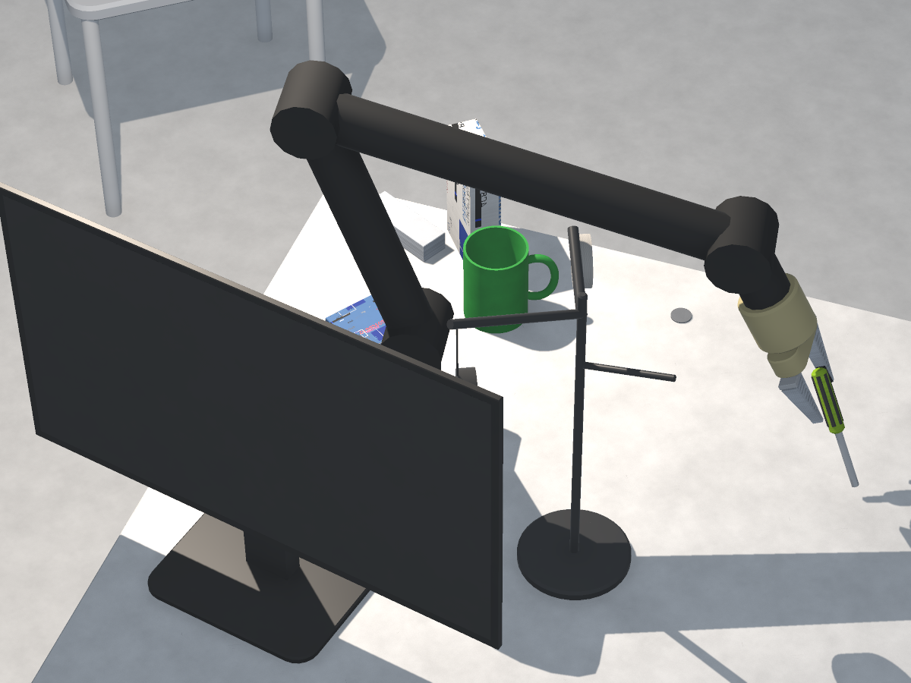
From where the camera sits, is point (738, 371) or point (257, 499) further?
point (738, 371)

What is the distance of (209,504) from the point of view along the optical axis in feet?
10.13

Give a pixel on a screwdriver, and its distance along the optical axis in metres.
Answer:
[833, 417], 3.172 metres

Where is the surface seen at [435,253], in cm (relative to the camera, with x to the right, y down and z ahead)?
(-2.5, -10.9, 350.4)

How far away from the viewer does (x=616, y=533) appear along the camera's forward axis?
3158 mm

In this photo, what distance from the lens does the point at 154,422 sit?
304.3 centimetres

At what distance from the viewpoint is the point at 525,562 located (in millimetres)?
3128

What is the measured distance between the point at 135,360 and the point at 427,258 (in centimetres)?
60.5

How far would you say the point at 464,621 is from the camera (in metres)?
2.96

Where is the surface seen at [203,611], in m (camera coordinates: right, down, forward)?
(-0.276, 0.296, 3.088)

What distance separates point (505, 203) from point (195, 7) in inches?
31.58

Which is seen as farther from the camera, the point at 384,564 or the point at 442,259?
the point at 442,259

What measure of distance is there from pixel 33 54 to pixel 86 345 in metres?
2.30

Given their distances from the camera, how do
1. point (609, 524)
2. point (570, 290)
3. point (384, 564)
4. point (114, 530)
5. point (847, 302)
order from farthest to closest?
point (847, 302) → point (114, 530) → point (570, 290) → point (609, 524) → point (384, 564)

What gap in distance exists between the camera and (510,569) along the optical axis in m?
3.14

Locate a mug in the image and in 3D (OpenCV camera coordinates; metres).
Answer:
(500,275), at (0.053, -0.079, 3.338)

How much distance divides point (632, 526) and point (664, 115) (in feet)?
6.57

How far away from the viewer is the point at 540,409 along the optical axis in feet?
10.88

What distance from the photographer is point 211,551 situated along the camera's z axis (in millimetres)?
3149
